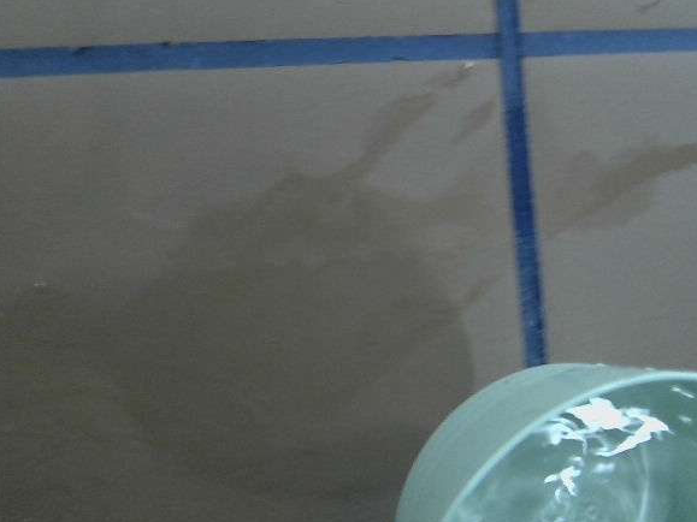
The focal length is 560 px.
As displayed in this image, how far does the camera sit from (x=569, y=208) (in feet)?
0.730

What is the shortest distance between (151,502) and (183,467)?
1.8 cm

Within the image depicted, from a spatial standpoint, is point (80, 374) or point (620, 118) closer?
point (80, 374)

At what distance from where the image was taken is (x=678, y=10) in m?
0.225

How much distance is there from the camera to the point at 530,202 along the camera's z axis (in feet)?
0.721

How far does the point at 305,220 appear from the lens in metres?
0.209

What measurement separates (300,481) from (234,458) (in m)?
0.027

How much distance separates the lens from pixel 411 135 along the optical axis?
211mm

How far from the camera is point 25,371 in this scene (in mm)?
200

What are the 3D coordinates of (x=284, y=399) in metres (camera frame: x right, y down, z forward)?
(-0.024, 0.053, 0.213)

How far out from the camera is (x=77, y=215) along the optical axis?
7.86 inches

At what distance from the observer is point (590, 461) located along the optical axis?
18.3cm

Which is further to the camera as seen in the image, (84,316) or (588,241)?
(588,241)

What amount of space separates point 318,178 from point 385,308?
56mm

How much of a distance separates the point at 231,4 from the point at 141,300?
111 millimetres

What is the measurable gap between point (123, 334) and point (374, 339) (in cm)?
9.2

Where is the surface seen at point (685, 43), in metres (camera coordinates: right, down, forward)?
(0.138, -0.089, 0.226)

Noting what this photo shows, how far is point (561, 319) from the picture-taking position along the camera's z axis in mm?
225

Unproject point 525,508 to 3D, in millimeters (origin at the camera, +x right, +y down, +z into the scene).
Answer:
(58, 81, 181)

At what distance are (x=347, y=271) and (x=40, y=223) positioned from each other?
0.359 ft

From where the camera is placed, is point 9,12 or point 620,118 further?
point 620,118
